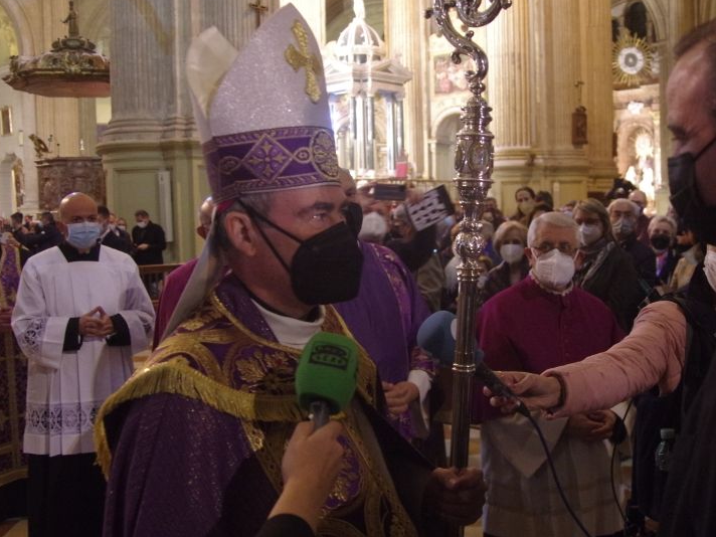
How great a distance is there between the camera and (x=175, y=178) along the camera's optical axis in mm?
9688

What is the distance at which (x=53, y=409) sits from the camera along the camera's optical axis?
4.80 m

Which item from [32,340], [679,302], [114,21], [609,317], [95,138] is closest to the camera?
[679,302]

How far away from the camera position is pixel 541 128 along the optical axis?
1582 centimetres

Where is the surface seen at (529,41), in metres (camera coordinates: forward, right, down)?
(15.75, 3.24, -4.28)

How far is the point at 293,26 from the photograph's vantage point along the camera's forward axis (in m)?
2.22

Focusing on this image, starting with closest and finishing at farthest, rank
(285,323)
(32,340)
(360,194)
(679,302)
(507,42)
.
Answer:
(285,323)
(679,302)
(32,340)
(360,194)
(507,42)

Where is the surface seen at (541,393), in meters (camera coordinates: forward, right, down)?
(2.34, 0.51, 0.35)

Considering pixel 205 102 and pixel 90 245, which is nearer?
pixel 205 102

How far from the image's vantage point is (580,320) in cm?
360

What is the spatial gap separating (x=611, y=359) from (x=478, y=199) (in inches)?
25.8

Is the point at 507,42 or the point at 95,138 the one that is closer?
the point at 507,42

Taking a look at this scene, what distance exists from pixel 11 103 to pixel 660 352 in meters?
31.4

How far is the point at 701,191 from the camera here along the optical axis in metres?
1.47

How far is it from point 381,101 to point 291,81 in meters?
20.4

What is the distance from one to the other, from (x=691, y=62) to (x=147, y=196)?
29.5 ft

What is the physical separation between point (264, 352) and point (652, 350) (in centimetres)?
136

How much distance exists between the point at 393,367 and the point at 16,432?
352cm

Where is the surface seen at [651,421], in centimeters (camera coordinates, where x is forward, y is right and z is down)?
(288, 102, 53)

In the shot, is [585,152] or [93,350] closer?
[93,350]

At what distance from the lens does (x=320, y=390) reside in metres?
1.46

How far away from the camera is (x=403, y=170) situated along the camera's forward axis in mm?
21044

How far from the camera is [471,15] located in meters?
2.53
